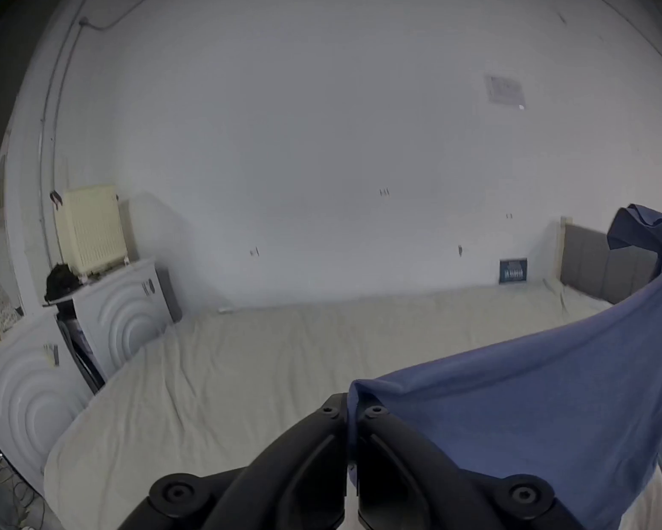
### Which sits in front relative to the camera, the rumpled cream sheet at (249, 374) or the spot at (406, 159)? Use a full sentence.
Between the rumpled cream sheet at (249, 374) and the spot at (406, 159), the one that comes first in depth is the rumpled cream sheet at (249, 374).

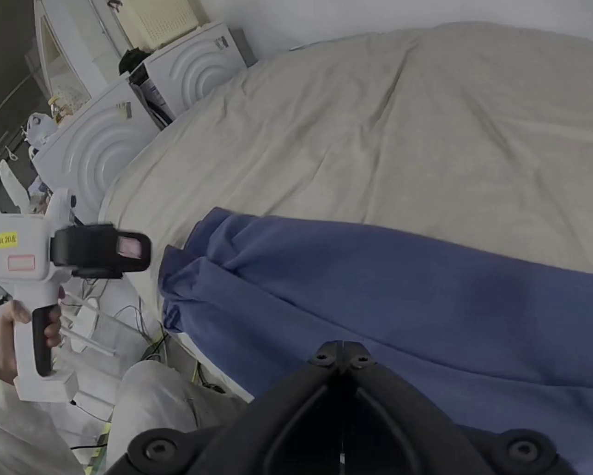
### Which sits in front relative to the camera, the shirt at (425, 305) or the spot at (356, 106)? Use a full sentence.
Between the shirt at (425, 305) and the spot at (356, 106), the one that comes first in depth is the shirt at (425, 305).

